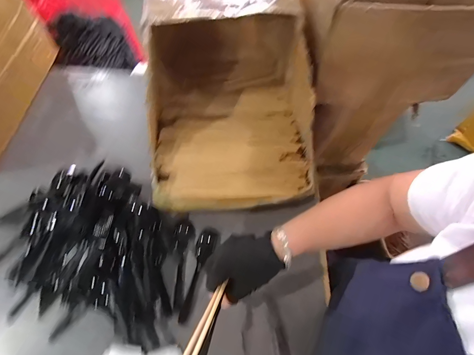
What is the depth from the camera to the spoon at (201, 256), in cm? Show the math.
Edges: (214, 228), (177, 321)
Actual size parallel to the image plane ≈ 17.6 cm
Size in pixels = √((214 − 177)² + (321 − 228)²) = 100 px
Focal length ≈ 260 px
Depth = focal length × actual size ÷ size in pixels = 260 × 17.6 ÷ 100 = 45.8 cm
